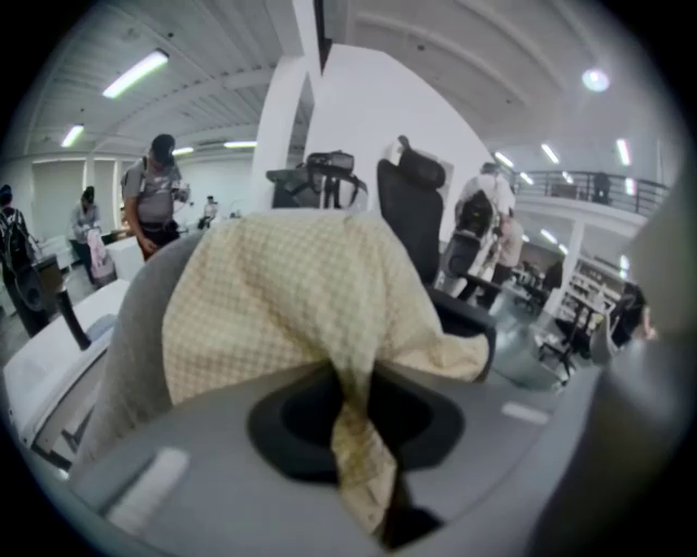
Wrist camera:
Of the two, point (466, 158) and point (227, 257), which is closest to the camera? Point (227, 257).
Could you estimate how far the point located at (281, 291) is from the camera? Approximately 10.7 centimetres.
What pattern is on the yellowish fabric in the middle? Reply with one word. Checkered
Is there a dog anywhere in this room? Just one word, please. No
How far back from the lens is point (320, 248)? Approximately 11.0 centimetres.
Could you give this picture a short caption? Yellowish fabric in a busy workspace
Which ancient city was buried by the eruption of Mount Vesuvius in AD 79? Pompeii was buried by the eruption of Mount Vesuvius in AD 79.
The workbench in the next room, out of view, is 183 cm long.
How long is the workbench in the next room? The workbench in the next room is 183 cm long.
